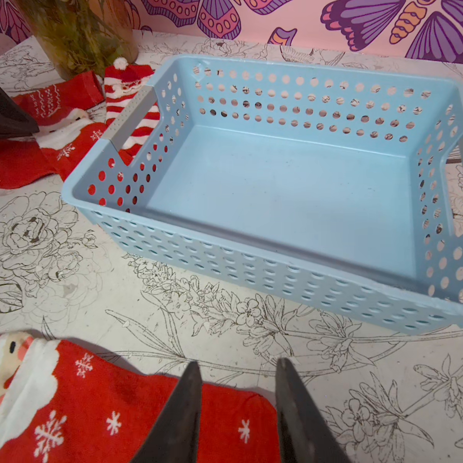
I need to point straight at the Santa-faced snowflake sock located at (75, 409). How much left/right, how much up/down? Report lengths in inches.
4.5 in to the left / 4.0 in down

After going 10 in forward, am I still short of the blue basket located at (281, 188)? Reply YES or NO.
NO

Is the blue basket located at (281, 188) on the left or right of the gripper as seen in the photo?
right

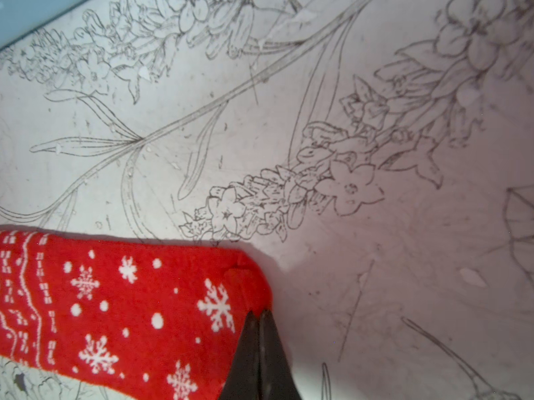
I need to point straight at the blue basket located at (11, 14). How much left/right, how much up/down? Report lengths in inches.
4.6 in to the left / 4.4 in up

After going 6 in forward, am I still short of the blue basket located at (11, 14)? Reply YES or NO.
NO

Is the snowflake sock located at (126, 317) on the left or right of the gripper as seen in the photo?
left

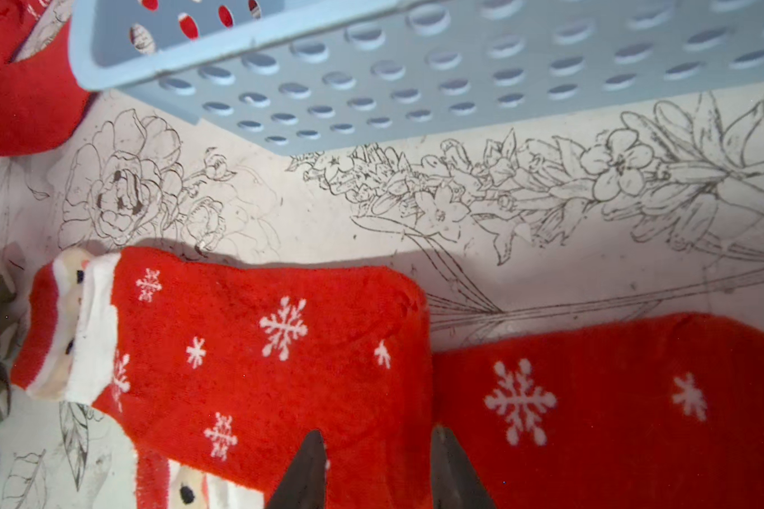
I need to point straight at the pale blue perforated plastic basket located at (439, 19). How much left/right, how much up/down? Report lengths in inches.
0.5 in to the right / 3.6 in up

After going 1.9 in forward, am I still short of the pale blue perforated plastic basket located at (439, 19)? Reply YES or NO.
NO

